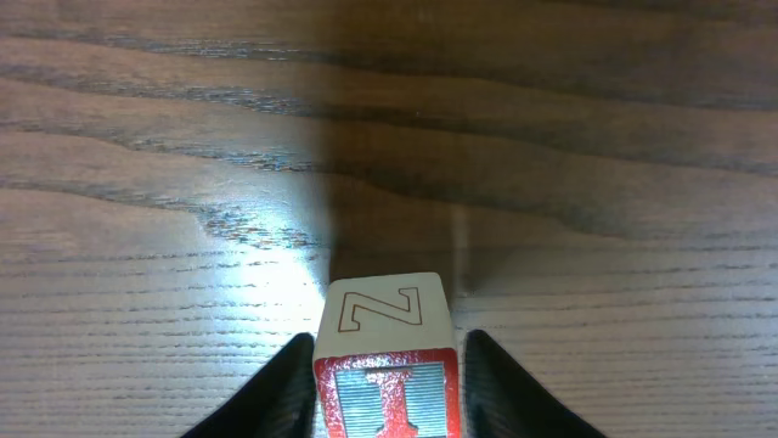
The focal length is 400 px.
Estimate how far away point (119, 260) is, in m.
0.105
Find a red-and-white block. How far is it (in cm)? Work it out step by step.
Pixel: (384, 354)
Edge pixels: (313, 360), (455, 354)
Size in pixels = √((455 − 313)² + (360 − 354)²) = 142 px
True size ≈ 2.9 cm
Distance from the camera = focal length × true size ÷ size in pixels = 400 × 2.9 ÷ 142 = 8.2 cm
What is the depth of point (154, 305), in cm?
11.1
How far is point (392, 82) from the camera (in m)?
0.089
